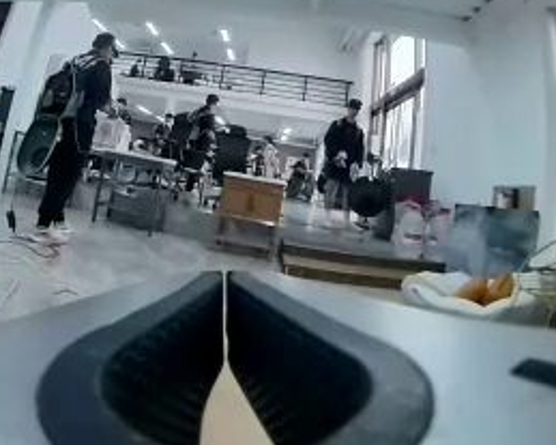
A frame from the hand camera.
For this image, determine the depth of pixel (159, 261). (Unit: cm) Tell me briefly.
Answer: Looking through the camera, pixel (159, 261) is about 248.4 centimetres away.
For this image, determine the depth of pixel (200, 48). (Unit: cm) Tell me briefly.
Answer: Looking through the camera, pixel (200, 48) is about 529.3 centimetres away.
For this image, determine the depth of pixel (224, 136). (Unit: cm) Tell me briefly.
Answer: Looking through the camera, pixel (224, 136) is about 417.6 centimetres away.
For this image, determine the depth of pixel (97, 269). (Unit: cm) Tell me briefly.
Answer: Looking through the camera, pixel (97, 269) is about 194.5 centimetres away.
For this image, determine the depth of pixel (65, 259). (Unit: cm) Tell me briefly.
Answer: Looking through the camera, pixel (65, 259) is about 192.4 centimetres away.
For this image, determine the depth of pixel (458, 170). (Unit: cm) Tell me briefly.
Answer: Looking through the camera, pixel (458, 170) is about 373.6 centimetres away.
